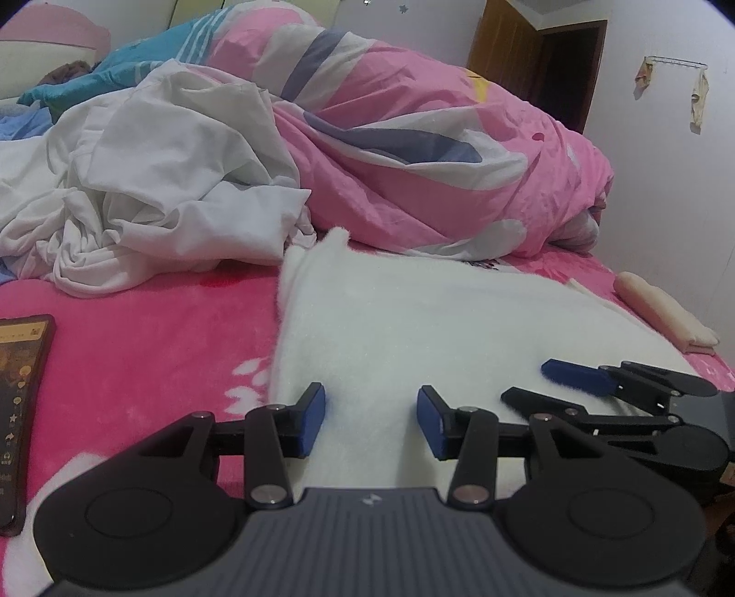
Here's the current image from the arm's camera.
the surface at (293, 149) camera distance: 0.37 m
the rolled cream cloth @ (662, 312) camera depth: 0.49 m
distance from camera to the big pink patterned quilt @ (414, 147): 0.41 m
direct distance the rolled cream cloth @ (662, 312)–the white fuzzy sweater @ (427, 322): 0.59 m
the white fuzzy sweater @ (427, 322) distance to camera: 0.24 m
the surface at (199, 429) z distance from camera: 0.08 m
range to the surface at (300, 384): 0.16 m
closer one (the surface at (313, 225), the surface at (633, 345)): the surface at (633, 345)
